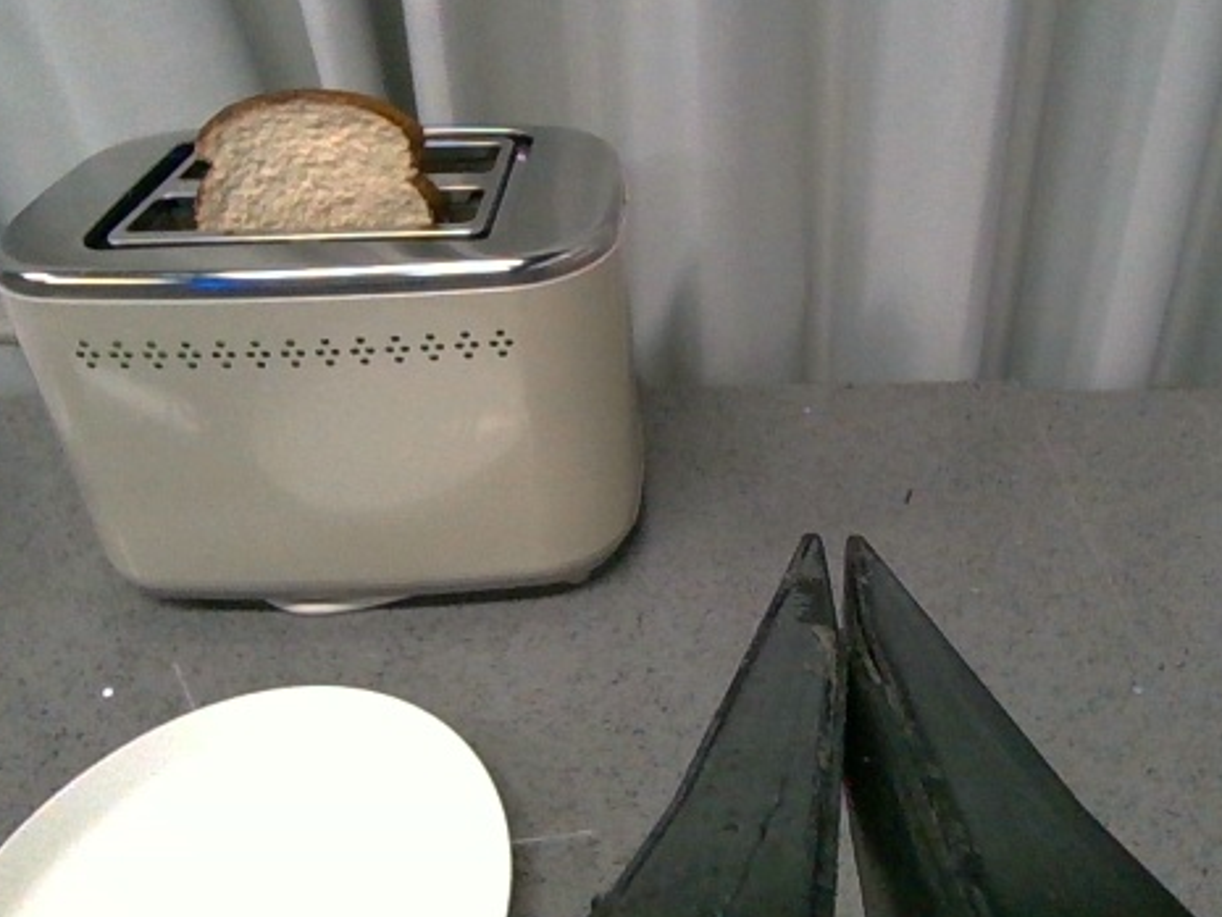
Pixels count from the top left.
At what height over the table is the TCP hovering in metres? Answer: 0.283 meters
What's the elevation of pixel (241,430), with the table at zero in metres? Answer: 0.110 meters
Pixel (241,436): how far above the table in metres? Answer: 0.107 meters
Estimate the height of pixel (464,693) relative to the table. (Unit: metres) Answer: 0.000 meters
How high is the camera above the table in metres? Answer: 0.353 meters
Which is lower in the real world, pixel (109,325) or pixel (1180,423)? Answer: Pixel (1180,423)
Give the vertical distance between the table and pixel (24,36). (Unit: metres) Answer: 0.218 meters
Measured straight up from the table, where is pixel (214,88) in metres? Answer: 0.193 meters
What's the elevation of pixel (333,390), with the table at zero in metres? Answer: 0.128 meters
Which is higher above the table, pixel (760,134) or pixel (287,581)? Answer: Pixel (760,134)
